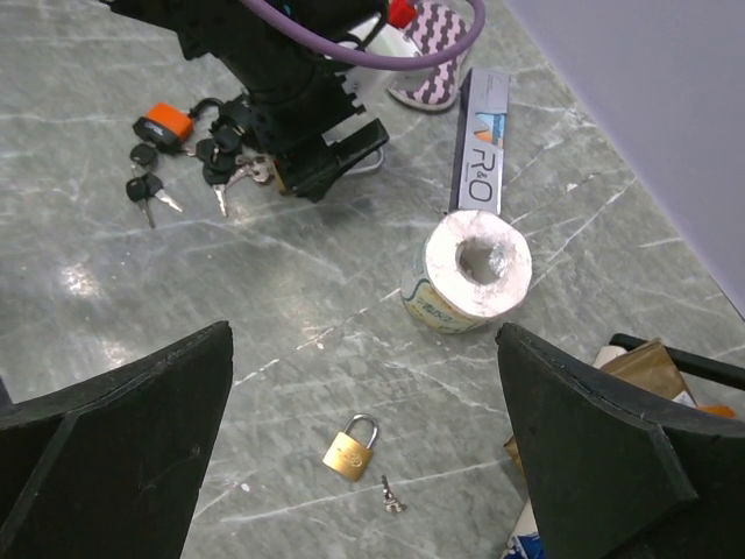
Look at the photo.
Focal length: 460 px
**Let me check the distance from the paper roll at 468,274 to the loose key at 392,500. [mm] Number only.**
221

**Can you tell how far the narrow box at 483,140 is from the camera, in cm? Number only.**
51

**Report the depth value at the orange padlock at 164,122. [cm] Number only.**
47

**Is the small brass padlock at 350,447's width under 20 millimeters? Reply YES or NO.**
NO

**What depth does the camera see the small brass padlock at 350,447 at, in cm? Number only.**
42

